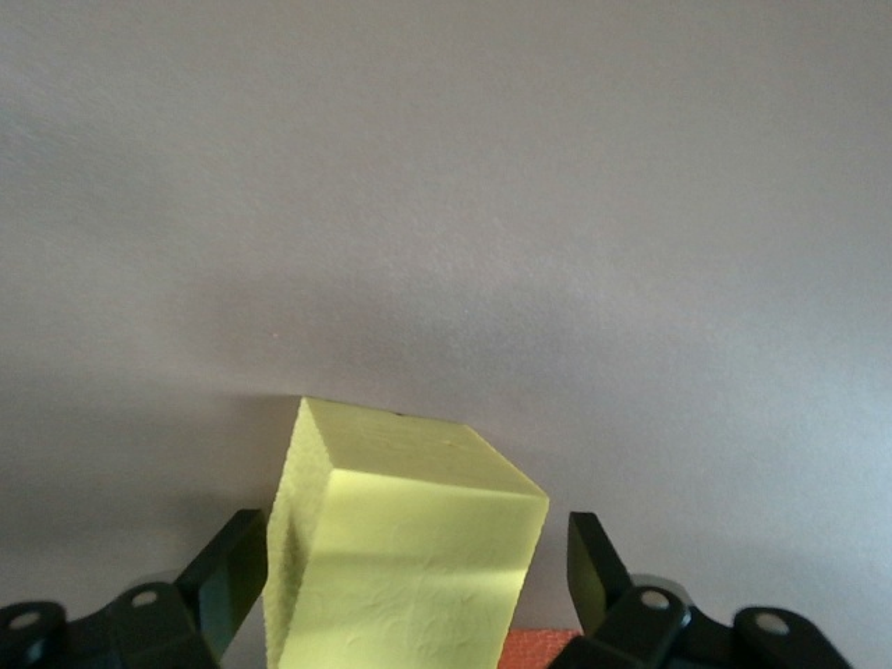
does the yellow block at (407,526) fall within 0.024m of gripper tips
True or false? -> false
